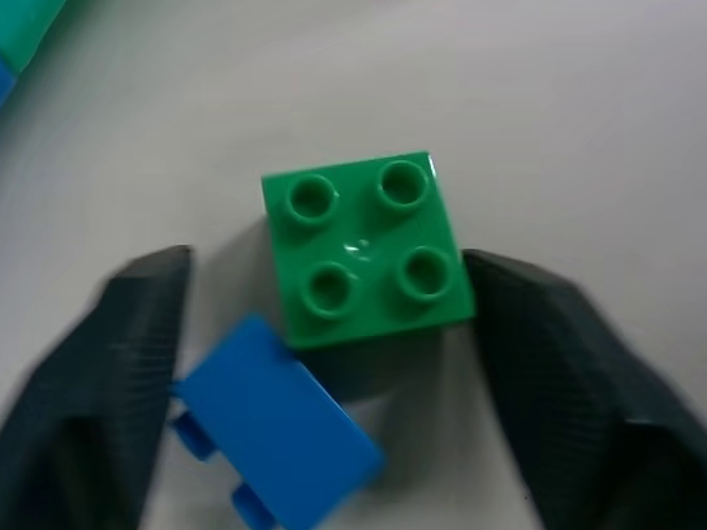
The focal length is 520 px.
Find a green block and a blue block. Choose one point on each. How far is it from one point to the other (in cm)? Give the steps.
Green block: at (366, 249), depth ≈ 9.0 cm
Blue block: at (276, 426), depth ≈ 8.6 cm
Difference across the image ≈ 3.4 cm
Depth difference = 9.0 - 8.6 = 0.4 cm
Total distance = √(difference across the image² + depth difference²) = √(3.4² + 0.4²) = 3.4 cm
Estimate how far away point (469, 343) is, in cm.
10.3
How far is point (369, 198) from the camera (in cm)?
9.1
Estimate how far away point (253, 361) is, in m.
0.089
